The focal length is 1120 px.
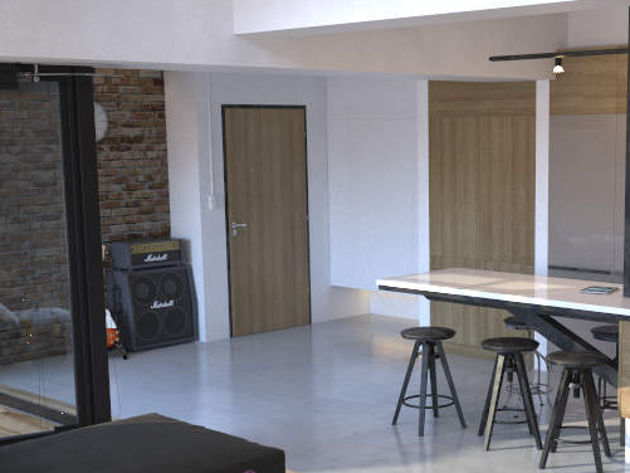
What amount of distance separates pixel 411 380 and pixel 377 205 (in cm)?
260

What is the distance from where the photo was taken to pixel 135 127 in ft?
33.3

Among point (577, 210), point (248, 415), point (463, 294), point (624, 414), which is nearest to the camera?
point (624, 414)

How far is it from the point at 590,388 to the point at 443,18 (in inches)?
86.7

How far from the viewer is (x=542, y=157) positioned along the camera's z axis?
8496 millimetres

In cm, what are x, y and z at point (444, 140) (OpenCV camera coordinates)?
(107, -79, 922)

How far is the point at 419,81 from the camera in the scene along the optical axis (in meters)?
9.39

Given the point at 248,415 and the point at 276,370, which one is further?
the point at 276,370

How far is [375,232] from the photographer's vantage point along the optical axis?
10.7 metres

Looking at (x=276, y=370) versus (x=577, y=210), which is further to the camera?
(x=276, y=370)

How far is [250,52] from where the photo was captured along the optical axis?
6.41 metres

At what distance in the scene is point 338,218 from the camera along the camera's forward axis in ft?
36.2

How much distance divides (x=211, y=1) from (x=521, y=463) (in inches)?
121

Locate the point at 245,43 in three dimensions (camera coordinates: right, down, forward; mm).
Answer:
(-378, -1074, 6387)

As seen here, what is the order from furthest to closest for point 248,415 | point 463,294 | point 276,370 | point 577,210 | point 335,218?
1. point 335,218
2. point 276,370
3. point 577,210
4. point 248,415
5. point 463,294

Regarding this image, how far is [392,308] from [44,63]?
5.96m

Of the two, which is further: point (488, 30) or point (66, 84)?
point (488, 30)

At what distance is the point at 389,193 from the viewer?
1051 centimetres

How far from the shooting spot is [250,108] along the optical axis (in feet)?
34.2

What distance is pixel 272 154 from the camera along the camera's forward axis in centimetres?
1061

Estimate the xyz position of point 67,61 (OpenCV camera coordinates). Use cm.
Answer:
(-124, -88, 586)

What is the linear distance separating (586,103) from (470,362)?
2300mm

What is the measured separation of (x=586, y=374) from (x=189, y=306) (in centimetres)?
488
